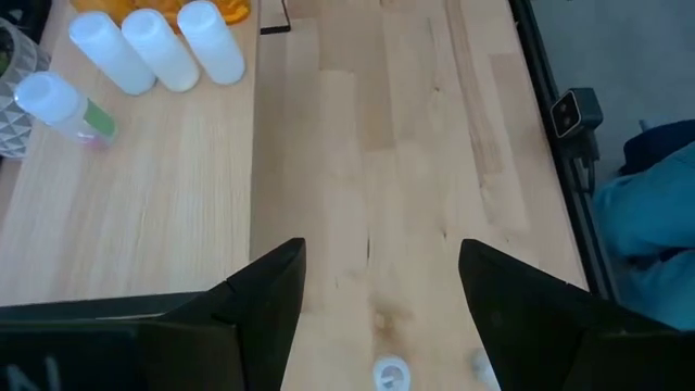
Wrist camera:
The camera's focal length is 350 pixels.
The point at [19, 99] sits 23.9 cm from the camera.
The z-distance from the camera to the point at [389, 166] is 43.0 cm.
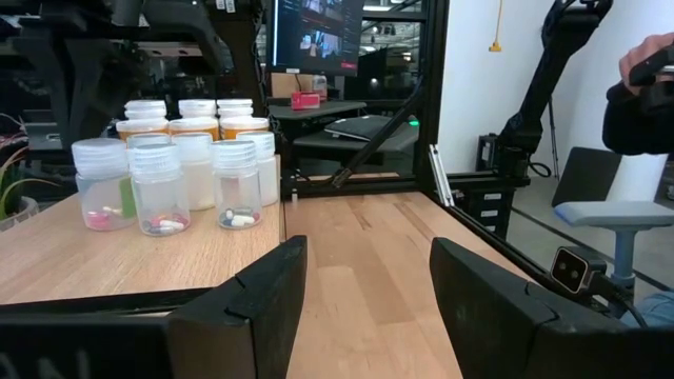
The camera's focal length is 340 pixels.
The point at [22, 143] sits 148.2 cm from the camera.
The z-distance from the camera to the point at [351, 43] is 125.3 cm.
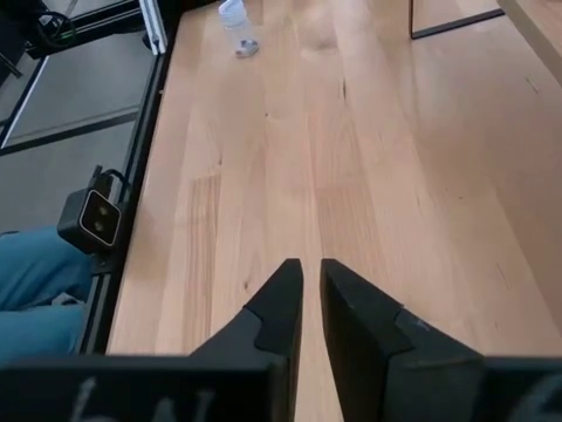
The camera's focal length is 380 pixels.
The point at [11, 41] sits 271.4 cm from the camera.
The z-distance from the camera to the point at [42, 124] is 213.7 cm.
